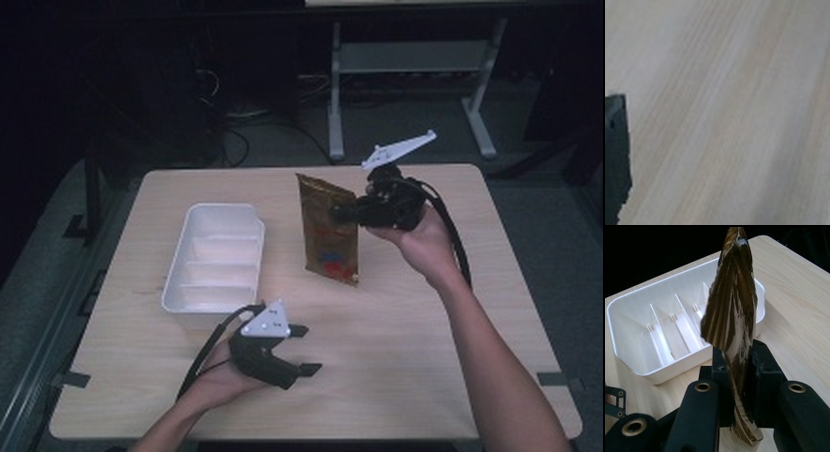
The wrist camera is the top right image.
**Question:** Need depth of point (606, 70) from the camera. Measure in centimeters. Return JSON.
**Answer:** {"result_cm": 17.5}

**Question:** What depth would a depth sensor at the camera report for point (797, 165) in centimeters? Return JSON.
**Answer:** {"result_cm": 15.8}

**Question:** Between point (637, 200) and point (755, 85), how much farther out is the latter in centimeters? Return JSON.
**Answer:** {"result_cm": 2.7}

